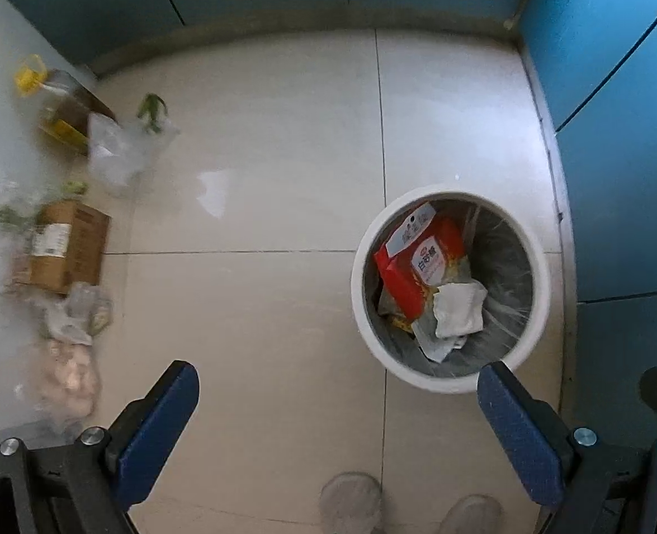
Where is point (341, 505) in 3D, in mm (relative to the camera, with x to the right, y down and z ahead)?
(23, 445, 521)

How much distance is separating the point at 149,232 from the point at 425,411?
27.72 inches

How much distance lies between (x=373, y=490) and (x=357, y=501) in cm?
4.7

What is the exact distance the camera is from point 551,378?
57.2 cm

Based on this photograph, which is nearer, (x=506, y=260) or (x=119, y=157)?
(x=506, y=260)

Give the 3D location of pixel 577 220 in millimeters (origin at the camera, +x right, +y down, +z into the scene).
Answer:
(445, -83, 484)

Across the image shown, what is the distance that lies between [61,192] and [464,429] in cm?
114.4

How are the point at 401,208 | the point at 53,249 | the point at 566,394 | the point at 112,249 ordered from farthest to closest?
1. the point at 112,249
2. the point at 53,249
3. the point at 566,394
4. the point at 401,208

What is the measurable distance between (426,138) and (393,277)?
1.354 ft

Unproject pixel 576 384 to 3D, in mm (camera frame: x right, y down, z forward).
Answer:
(442, 213, 464)

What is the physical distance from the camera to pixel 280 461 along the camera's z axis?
60.4 centimetres

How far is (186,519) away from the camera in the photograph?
0.599 m

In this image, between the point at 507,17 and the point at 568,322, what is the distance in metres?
0.722

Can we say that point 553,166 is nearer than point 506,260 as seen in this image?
No

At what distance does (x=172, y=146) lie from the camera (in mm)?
728

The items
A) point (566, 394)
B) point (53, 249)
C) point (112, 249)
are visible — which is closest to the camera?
point (566, 394)

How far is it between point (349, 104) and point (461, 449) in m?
0.773

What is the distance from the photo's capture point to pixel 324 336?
63.2cm

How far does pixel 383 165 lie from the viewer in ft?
2.191

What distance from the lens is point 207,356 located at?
0.648 meters

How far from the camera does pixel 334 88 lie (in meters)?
0.705

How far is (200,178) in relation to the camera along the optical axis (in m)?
0.706
